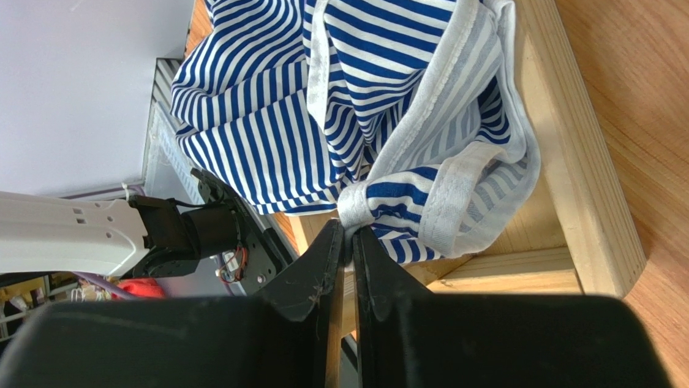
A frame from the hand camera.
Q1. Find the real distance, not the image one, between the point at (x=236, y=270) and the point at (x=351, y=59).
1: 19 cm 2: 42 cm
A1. 2: 42 cm

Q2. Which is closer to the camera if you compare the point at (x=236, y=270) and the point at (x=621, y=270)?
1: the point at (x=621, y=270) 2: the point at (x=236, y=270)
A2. 1: the point at (x=621, y=270)

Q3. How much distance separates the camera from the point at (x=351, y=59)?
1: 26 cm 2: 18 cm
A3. 2: 18 cm

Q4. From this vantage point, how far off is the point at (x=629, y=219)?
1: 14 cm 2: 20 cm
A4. 2: 20 cm

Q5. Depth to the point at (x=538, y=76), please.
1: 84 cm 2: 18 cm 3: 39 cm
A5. 2: 18 cm

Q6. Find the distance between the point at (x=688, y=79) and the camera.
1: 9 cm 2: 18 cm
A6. 2: 18 cm

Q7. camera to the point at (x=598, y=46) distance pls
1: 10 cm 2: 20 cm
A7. 2: 20 cm

